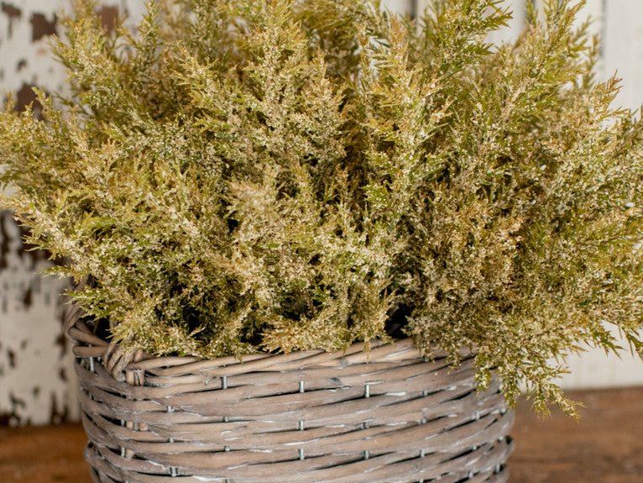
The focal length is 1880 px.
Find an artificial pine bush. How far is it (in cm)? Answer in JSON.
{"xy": [368, 169], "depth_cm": 102.8}
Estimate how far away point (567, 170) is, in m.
0.996
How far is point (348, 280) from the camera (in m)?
0.990
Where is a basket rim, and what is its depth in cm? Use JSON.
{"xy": [238, 364], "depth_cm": 100.1}
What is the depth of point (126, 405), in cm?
101.9
